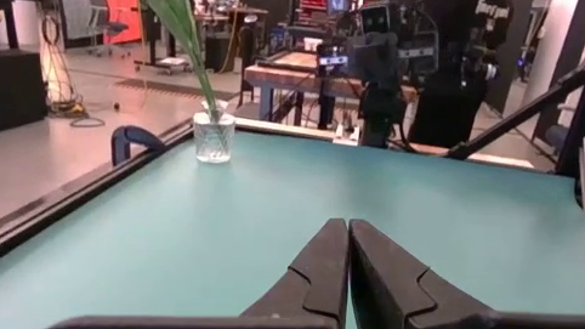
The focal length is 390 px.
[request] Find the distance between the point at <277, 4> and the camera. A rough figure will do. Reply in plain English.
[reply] That's 4.8 meters.
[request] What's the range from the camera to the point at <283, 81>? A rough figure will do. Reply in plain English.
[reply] It's 1.8 meters away.
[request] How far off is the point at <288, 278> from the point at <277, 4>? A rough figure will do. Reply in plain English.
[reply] Estimated: 5.1 meters.
